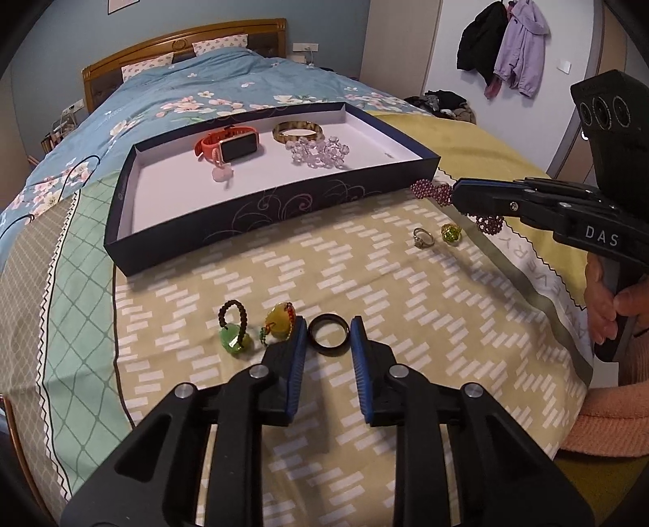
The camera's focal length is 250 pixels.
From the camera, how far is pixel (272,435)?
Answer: The z-distance from the camera to pixel (272,435) is 0.092 metres.
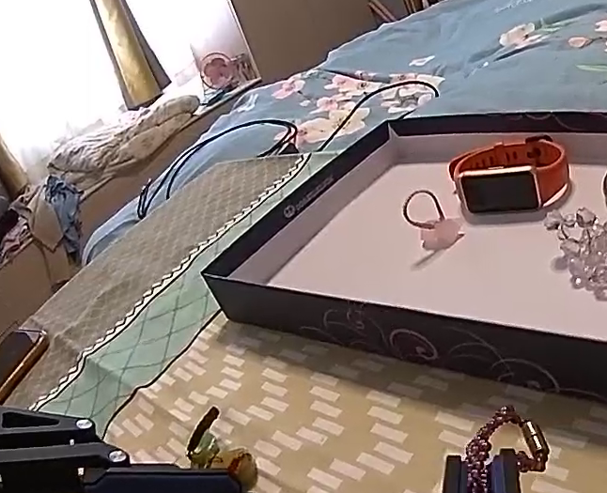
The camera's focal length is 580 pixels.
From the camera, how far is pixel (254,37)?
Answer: The z-distance from the camera to pixel (254,37) is 2.558 metres.
